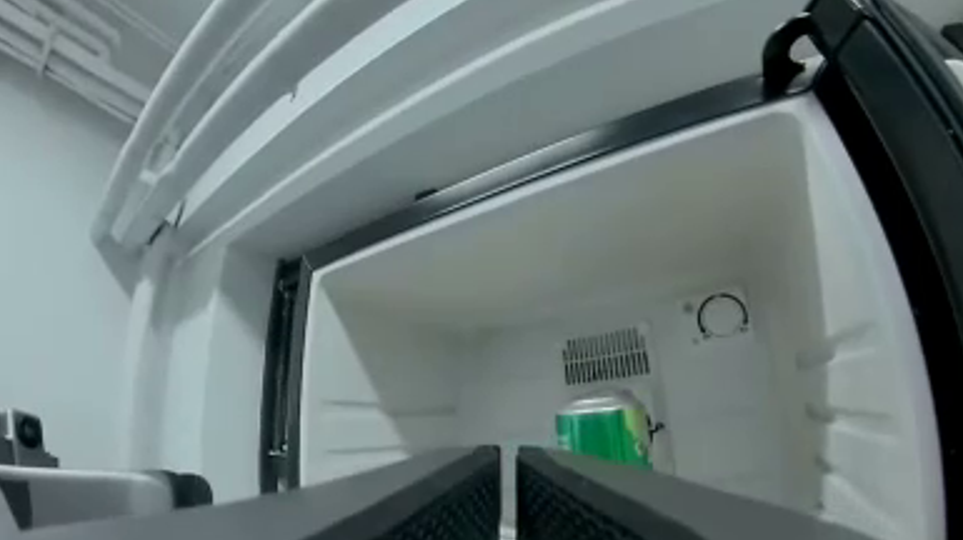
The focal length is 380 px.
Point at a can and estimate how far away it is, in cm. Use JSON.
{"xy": [609, 423], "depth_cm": 23.3}
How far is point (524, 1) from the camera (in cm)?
85.8
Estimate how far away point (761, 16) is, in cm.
65.7
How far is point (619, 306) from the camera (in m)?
0.381
